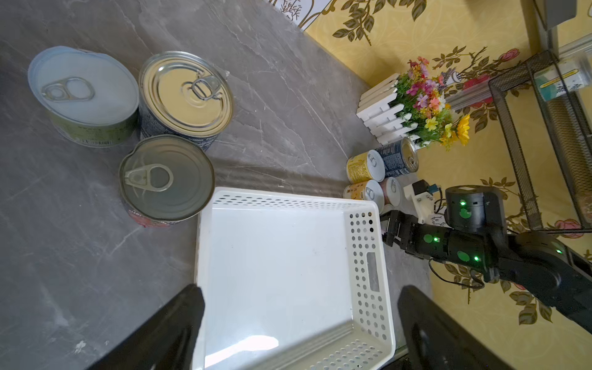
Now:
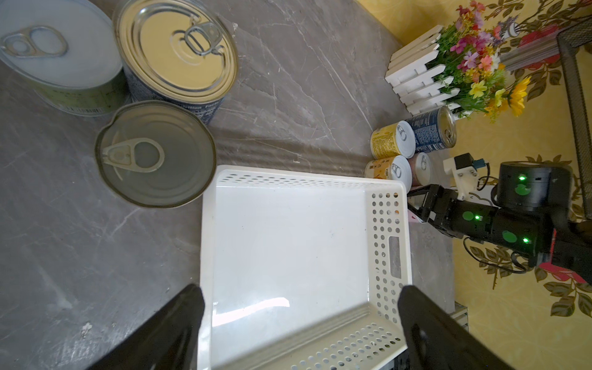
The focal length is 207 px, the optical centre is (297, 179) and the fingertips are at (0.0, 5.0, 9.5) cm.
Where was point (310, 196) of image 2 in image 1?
[294, 216]
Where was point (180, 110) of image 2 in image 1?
[187, 142]
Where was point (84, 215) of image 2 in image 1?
[87, 235]
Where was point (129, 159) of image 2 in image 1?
[145, 181]
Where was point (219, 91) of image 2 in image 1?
[218, 127]
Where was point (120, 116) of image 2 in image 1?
[140, 147]
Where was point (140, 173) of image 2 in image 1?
[154, 192]
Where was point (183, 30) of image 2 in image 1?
[191, 81]
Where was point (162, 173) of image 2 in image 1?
[171, 192]
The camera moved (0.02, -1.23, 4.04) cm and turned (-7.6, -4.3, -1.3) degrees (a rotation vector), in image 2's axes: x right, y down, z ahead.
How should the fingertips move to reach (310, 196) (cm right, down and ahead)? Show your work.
In image 1: (294, 216)
Lens distortion: small
Corrected for the turn = (294, 216) rotated by (7.6, 4.3, 1.3) degrees = (309, 188)
Parallax in y = 188 − 196 = -8 px, too small to triangulate
Estimated depth ≈ 35.3 cm
Right of the camera ≈ 2.2 cm
Down from the camera ≈ 2.7 cm
From the fingertips = (right, down, depth) − fingertips = (2.2, 2.7, 35.3) − (0.0, 5.0, 9.5) = (2.2, -2.3, 25.8) cm
Would closing now pinch that exact spot? no
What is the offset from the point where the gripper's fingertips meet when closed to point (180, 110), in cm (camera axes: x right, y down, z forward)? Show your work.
In image 1: (187, 142)
Lens distortion: small
Corrected for the turn = (187, 142) rotated by (7.6, 4.3, 1.3) degrees = (204, 112)
Parallax in x = 204 − 180 = 24 px
Pixels from centre = 204 − 297 = -93 px
Depth = (focal length × move right − pixels from centre × move ahead) / parallax = (207 × 0.02 − (-93) × 4.04) / 24 = (4.14 − (-375.72)) / 24 = 379.86 / 24 = 15.8 cm
Right of the camera ≈ -9.0 cm
Down from the camera ≈ -4.9 cm
From the fingertips = (right, down, depth) − fingertips = (-9.0, -4.9, 15.8) − (0.0, 5.0, 9.5) = (-9.0, -9.9, 6.3) cm
Would closing now pinch that exact spot? no
